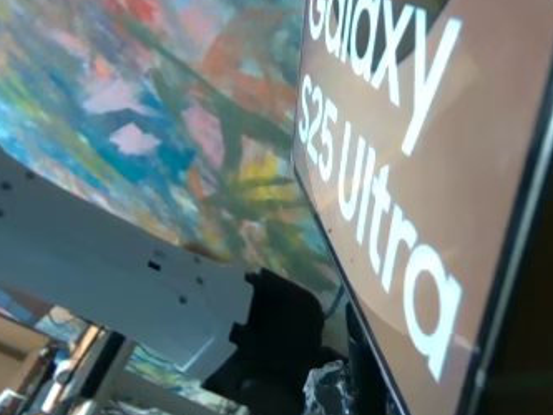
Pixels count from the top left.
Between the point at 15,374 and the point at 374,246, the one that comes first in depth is the point at 374,246.
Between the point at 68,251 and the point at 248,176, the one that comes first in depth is the point at 68,251.
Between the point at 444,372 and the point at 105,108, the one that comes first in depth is the point at 444,372.
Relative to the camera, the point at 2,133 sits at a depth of 1.54 m.
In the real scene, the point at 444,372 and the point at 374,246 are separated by 0.02 m, point to point.
